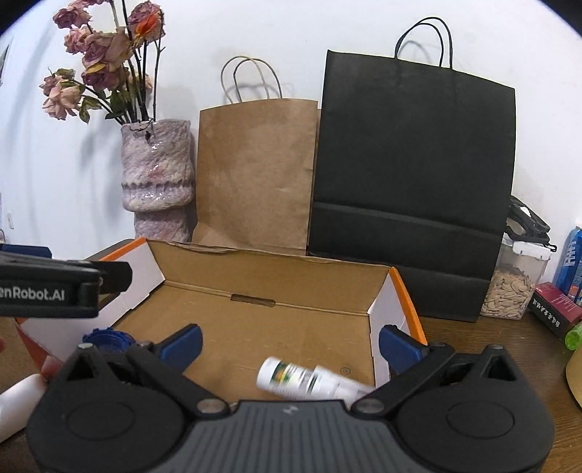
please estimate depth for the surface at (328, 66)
26.5cm.
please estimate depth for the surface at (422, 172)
27.9cm.
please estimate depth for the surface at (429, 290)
32.0cm.
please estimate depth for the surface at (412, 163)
27.9cm.
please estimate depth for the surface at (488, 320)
31.7cm.
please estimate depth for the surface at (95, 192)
56.7cm.
